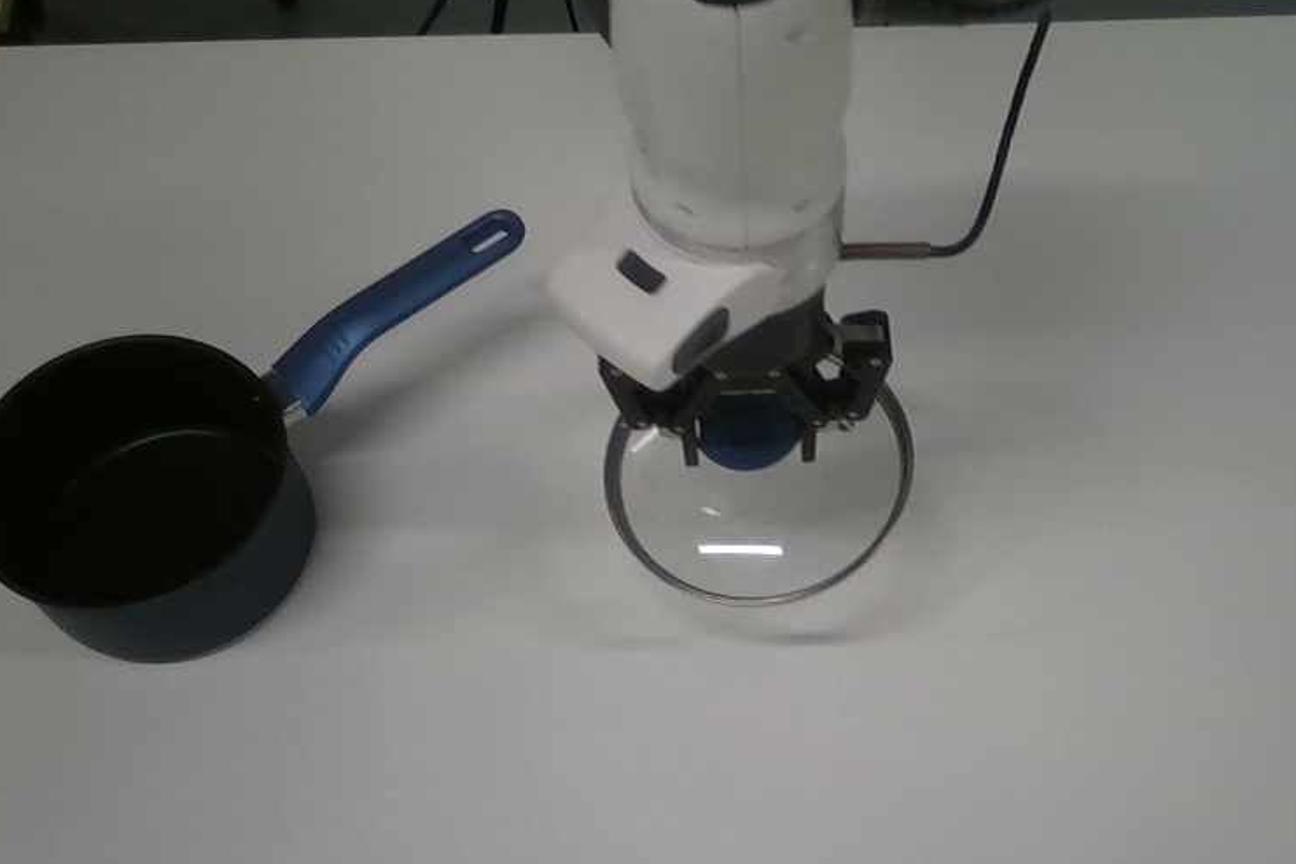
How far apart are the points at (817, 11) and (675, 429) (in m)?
0.298
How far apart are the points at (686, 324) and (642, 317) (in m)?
0.018
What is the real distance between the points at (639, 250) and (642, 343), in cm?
3.8
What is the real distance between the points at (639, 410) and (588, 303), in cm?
14.8
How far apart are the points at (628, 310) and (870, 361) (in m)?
0.157
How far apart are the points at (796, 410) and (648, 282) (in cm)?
16.2
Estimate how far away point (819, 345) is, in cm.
72.5
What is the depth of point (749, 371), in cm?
69.3
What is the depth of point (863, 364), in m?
0.739
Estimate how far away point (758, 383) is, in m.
0.750
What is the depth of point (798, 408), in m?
0.763
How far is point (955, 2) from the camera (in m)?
0.605
